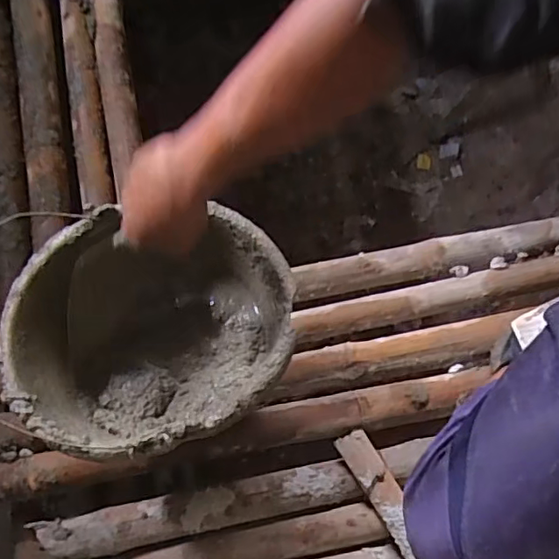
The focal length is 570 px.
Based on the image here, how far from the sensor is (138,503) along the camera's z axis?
2.172ft

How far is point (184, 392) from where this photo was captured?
62.1cm

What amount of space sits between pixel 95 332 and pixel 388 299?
14.67 inches

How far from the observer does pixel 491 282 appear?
2.490 ft

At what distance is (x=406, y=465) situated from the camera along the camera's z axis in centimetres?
68.7

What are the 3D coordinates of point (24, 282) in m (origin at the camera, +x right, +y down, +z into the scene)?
(-0.254, 0.007, 0.559)

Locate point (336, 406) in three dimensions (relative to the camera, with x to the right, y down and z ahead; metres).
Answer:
(0.071, 0.164, 0.704)

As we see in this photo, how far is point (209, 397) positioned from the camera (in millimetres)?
596

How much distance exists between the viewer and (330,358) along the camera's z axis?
2.380ft

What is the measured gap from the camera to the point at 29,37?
3.118ft

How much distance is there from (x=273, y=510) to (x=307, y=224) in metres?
1.90

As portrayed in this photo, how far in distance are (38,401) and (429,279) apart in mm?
507

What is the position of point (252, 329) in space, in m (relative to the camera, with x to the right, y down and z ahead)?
(-0.030, 0.059, 0.627)

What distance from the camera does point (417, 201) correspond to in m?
2.58

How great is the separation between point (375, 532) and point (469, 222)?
2.04m

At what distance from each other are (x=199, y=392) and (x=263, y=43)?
0.36 meters

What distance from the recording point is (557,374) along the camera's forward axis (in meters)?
0.45
